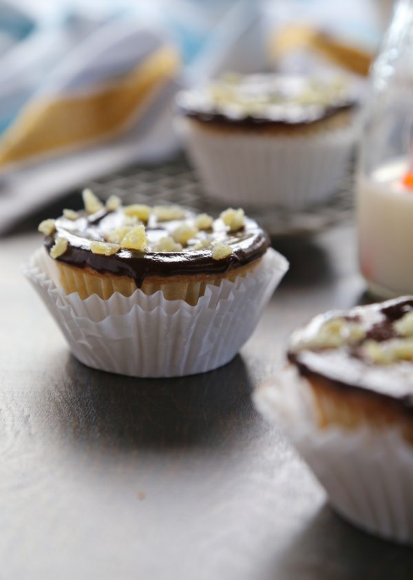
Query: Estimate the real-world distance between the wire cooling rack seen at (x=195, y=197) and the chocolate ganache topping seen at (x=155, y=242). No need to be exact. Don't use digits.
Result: sixteen centimetres
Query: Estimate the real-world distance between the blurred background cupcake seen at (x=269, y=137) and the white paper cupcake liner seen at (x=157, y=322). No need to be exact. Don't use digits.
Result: sixteen centimetres
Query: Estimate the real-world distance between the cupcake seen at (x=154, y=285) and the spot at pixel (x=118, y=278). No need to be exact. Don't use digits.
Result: one centimetre
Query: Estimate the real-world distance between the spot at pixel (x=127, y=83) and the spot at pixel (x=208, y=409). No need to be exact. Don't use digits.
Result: twenty-seven centimetres
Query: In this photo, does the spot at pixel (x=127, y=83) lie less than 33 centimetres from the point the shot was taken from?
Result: nope
